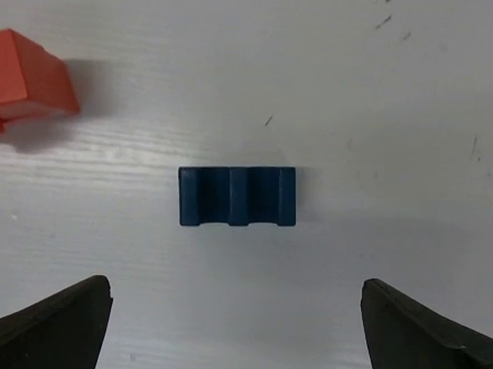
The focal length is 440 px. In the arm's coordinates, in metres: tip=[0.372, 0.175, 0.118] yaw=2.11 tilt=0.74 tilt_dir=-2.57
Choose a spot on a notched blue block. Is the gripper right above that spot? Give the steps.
Notched blue block: at (232, 196)
Spot straight below the gripper: (247, 242)
Error right in the image ≈ -0.006 m
Error up in the image ≈ 0.028 m
Image right, in the arm's axes = (cos(yaw), sin(yaw)) = (cos(2.11), sin(2.11)) = (-0.513, 0.858)
Image up, in the arm's axes = (-sin(yaw), cos(yaw)) = (-0.858, -0.513)
Move = error right × image right + error up × image up = -0.006 × (-0.513, 0.858) + 0.028 × (-0.858, -0.513) = (-0.021, -0.020) m
Target = tip + move = (0.372, 0.175) + (-0.021, -0.020) = (0.351, 0.155) m
Length of the move = √((-0.021)² + (-0.020)²) = 0.029 m
Lined up (within 0.02 m)? 0.029 ≥ 0.02, so no
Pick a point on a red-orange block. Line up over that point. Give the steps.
Red-orange block: at (8, 78)
Spot straight below the gripper: (247, 242)
Error right in the image ≈ -0.098 m
Error up in the image ≈ 0.078 m
Image right, in the arm's axes = (cos(yaw), sin(yaw)) = (cos(2.11), sin(2.11)) = (-0.513, 0.858)
Image up, in the arm's axes = (-sin(yaw), cos(yaw)) = (-0.858, -0.513)
Move = error right × image right + error up × image up = -0.098 × (-0.513, 0.858) + 0.078 × (-0.858, -0.513) = (-0.017, -0.124) m
Target = tip + move = (0.372, 0.175) + (-0.017, -0.124) = (0.355, 0.051) m
Length of the move = √((-0.017)² + (-0.124)²) = 0.125 m
Lined up already (within 0.02 m)? 0.125 ≥ 0.02, so no
